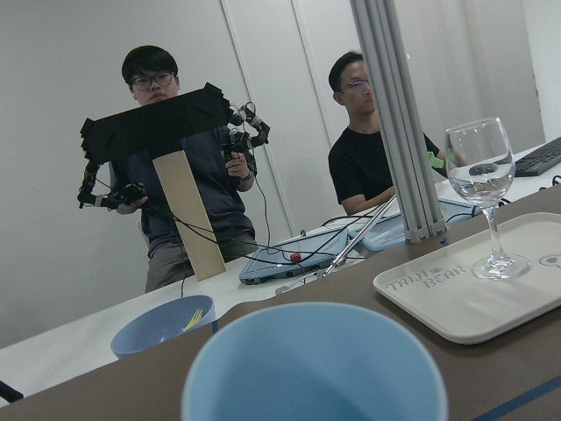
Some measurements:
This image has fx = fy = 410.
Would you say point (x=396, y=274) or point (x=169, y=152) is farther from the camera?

Point (x=169, y=152)

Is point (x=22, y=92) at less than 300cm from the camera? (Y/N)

Y

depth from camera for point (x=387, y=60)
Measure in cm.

65.5cm

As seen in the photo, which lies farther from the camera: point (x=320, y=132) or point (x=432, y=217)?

Point (x=320, y=132)

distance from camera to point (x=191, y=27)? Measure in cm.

238.4cm

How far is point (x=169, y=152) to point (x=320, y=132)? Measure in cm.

160.8cm

